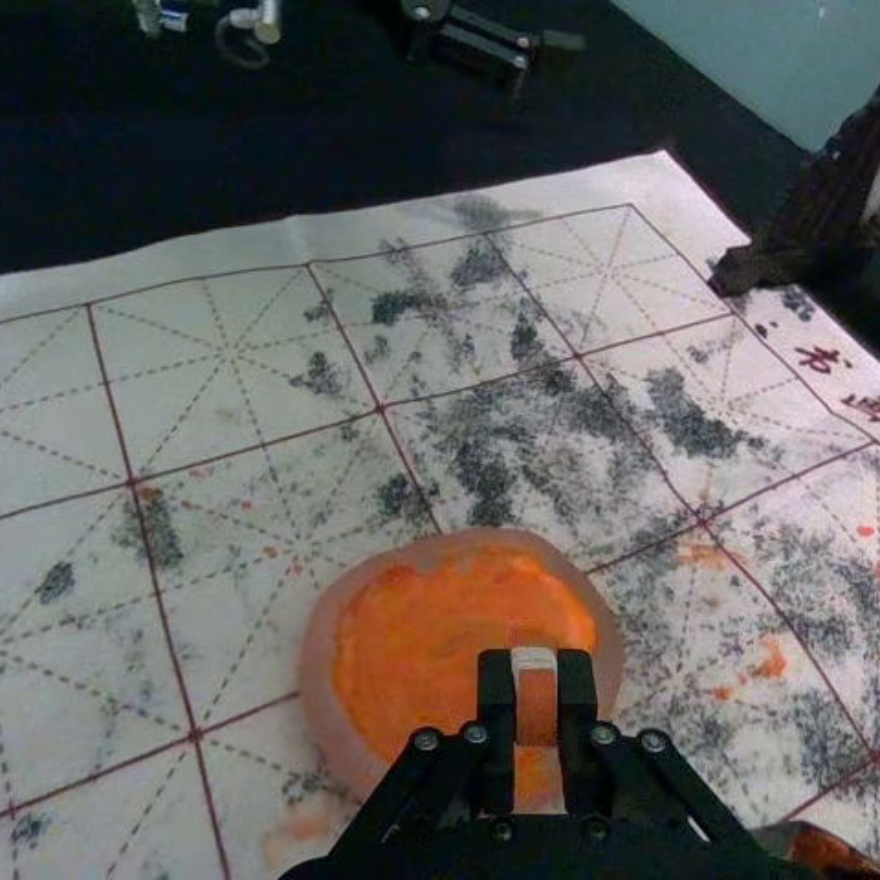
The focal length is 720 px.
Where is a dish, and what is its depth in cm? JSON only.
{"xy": [448, 631], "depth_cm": 23.2}
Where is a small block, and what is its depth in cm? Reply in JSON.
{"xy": [538, 714], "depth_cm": 14.6}
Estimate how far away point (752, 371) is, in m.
0.35
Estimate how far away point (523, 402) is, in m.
0.32
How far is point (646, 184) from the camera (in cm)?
43.8
